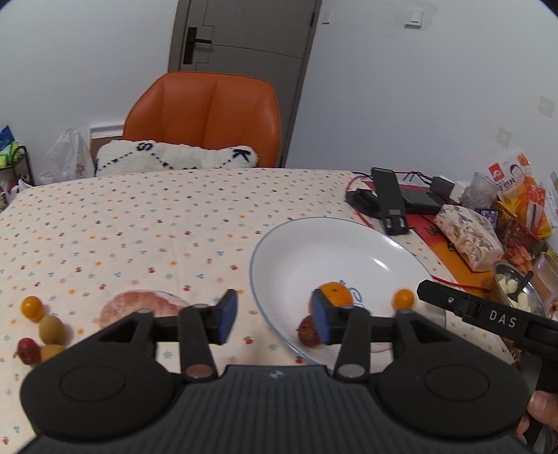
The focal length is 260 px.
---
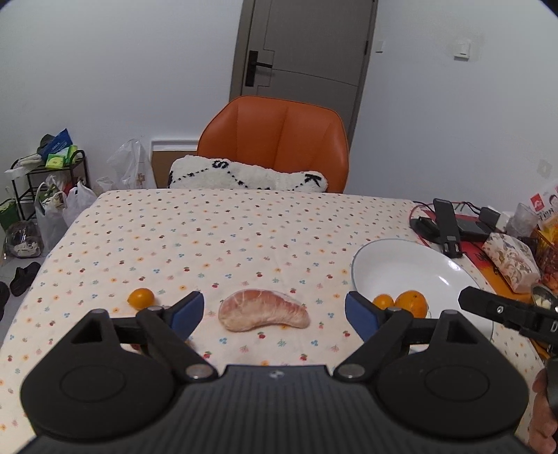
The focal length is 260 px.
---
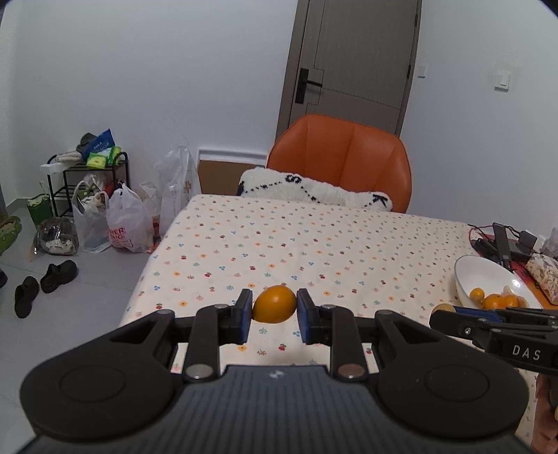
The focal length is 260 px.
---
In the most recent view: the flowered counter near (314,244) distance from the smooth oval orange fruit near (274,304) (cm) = 25.0
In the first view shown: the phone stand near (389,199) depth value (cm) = 39.7
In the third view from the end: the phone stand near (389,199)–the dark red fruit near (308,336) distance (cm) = 29.6
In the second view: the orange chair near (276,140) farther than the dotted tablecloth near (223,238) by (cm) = 43.9
